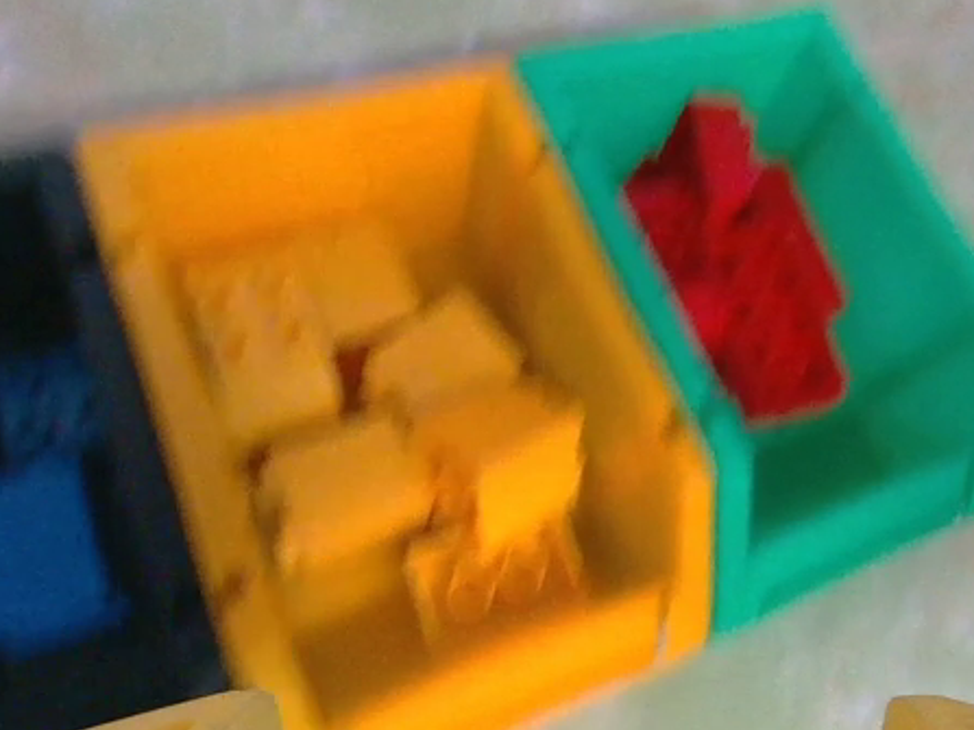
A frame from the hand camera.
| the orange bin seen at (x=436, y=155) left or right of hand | Left |
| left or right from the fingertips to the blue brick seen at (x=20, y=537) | Left |
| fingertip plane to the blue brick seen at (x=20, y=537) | 4.1 inches |
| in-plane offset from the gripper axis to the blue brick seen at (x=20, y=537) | Left by 5.7 inches, down by 2.4 inches |
